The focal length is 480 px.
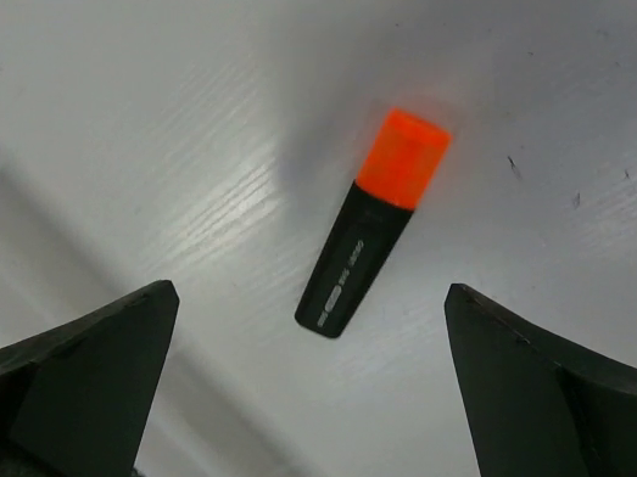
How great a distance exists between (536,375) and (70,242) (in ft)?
0.729

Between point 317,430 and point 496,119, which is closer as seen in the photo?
point 496,119

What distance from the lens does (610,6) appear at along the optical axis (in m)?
0.164

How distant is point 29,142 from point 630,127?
0.836 ft

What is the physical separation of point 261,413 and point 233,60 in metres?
0.176

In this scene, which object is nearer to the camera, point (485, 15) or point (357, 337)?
point (485, 15)

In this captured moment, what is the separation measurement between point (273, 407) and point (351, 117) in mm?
154

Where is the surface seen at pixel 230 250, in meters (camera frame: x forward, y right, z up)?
(0.223, -0.041, -0.005)

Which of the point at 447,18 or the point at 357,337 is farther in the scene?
the point at 357,337

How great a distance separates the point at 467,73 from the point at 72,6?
0.530 ft

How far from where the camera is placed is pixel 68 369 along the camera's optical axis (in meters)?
0.092

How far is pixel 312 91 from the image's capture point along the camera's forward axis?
7.54 inches

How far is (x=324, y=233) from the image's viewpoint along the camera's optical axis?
21.2 centimetres

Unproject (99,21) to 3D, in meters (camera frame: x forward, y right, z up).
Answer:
(0.196, -0.090, 0.089)

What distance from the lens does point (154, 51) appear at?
0.644 feet

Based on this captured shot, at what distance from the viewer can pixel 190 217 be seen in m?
0.220

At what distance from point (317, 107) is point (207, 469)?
0.582 feet

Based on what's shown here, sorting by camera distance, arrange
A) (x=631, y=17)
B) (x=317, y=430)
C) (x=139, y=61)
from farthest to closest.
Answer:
(x=317, y=430) → (x=139, y=61) → (x=631, y=17)

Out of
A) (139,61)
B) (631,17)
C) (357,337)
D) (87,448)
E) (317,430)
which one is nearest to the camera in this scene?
(87,448)

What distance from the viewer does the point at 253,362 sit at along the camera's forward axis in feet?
0.797

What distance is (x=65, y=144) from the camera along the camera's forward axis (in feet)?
0.713

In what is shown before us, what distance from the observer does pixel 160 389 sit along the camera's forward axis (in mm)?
239

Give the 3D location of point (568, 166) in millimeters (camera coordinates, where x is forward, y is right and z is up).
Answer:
(185, 99, 29)
